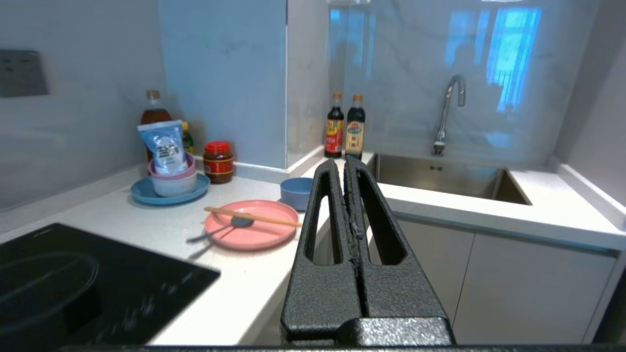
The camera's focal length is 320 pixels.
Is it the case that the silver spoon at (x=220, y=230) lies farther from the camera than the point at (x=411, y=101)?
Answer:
no
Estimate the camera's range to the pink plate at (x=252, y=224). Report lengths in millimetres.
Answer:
Looks like 701 millimetres.
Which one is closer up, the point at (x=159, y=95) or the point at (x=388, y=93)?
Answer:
I'd say the point at (x=159, y=95).
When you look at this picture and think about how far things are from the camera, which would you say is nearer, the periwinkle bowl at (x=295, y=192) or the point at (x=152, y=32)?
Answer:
That would be the periwinkle bowl at (x=295, y=192).
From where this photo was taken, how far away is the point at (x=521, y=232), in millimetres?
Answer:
The camera is 815 millimetres from the point at (x=521, y=232).
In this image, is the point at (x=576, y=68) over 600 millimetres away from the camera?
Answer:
yes
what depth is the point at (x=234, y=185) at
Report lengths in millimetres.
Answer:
Estimated at 926 millimetres.
